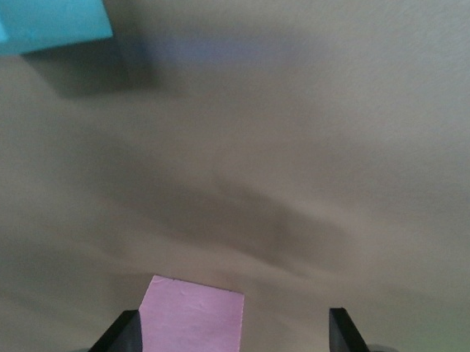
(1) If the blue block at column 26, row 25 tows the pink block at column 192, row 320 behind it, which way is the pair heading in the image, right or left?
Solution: left
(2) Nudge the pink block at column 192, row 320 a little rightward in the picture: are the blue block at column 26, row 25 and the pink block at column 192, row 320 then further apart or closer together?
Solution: further apart
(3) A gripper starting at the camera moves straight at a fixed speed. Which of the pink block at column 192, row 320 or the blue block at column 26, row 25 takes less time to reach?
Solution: the blue block
